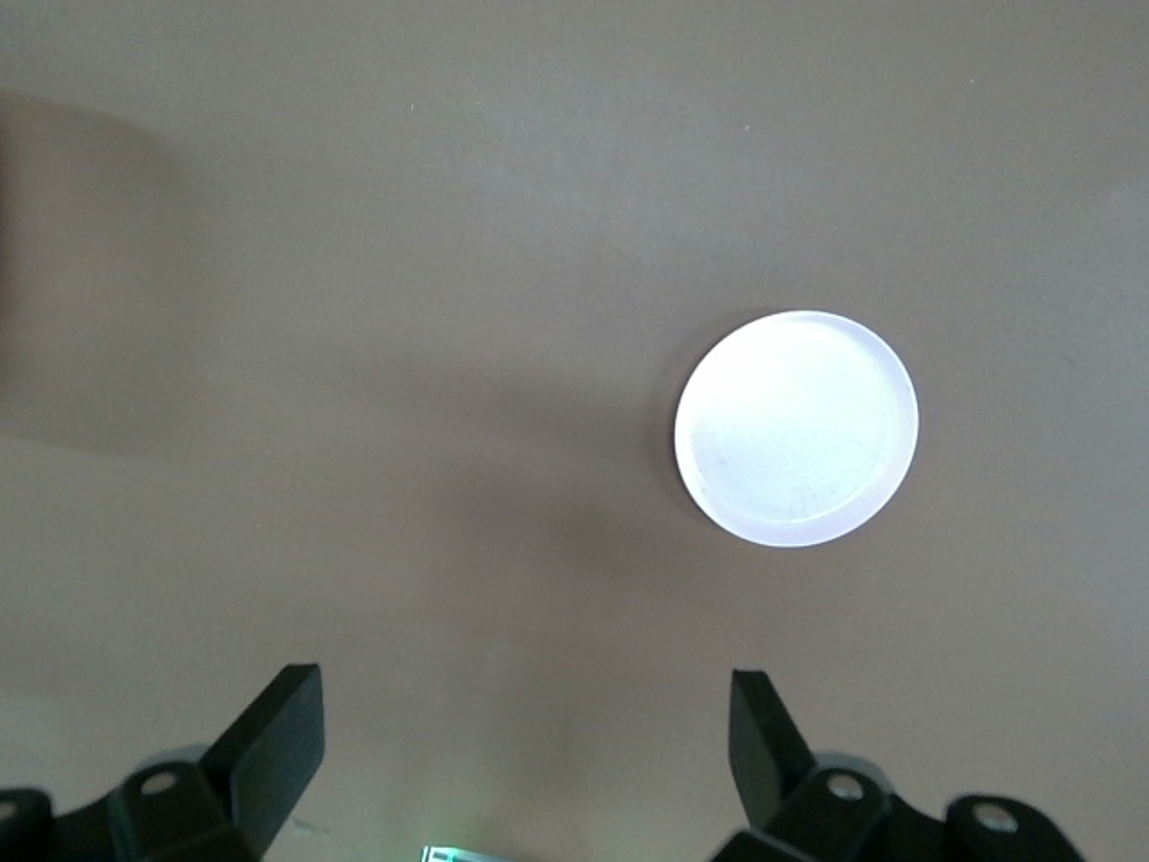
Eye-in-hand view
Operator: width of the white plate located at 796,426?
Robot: I'd estimate 18.6 cm.
